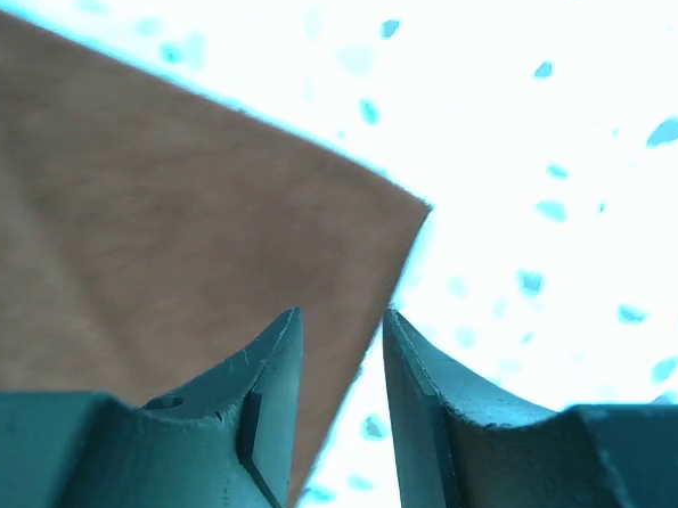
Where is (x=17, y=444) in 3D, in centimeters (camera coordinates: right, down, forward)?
(-2.3, 1.3, 3.1)

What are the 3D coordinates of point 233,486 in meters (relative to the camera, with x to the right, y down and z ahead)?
(-0.015, 0.033, 0.062)

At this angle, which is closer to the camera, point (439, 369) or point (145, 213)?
point (439, 369)

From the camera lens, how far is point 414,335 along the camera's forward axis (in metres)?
0.12

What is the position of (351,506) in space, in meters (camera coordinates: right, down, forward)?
(0.008, 0.159, 0.276)

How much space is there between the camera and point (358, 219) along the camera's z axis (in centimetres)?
24.6

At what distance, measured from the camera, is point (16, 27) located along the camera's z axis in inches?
9.33

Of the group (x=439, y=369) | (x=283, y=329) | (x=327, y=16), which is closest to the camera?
(x=439, y=369)

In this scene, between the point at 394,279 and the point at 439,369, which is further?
the point at 394,279

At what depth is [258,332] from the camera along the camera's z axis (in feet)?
0.85

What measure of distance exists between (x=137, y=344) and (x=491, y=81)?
245 mm

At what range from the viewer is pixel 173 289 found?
257 millimetres

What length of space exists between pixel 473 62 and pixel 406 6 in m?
0.04

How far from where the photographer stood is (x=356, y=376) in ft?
0.86

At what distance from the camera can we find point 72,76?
0.24 metres

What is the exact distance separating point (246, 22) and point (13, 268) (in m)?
0.19

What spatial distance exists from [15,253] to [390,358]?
241mm

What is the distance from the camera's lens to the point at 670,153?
233 millimetres

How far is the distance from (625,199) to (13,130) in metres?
0.33

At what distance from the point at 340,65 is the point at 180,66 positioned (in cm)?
8.4

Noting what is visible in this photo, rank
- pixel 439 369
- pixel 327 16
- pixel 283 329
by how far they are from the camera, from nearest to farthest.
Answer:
pixel 439 369, pixel 283 329, pixel 327 16

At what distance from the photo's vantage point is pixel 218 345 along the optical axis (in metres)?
0.26
